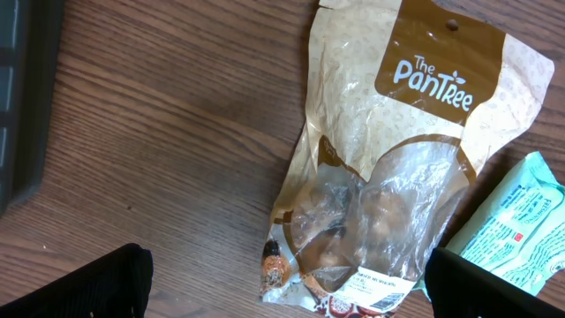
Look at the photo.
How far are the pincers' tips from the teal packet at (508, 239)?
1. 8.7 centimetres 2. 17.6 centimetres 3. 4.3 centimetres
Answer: 2
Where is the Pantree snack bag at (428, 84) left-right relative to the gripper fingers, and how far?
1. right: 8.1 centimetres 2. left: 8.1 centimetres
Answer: 1
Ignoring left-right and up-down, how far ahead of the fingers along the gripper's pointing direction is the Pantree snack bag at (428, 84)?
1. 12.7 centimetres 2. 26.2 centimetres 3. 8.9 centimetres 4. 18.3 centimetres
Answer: 3
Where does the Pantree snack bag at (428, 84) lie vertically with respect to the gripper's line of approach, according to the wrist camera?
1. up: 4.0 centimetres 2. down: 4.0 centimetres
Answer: 1
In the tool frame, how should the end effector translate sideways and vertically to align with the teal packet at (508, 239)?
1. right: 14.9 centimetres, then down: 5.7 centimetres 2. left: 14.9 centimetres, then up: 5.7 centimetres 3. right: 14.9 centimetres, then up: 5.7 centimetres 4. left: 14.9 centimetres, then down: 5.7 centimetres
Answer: 1
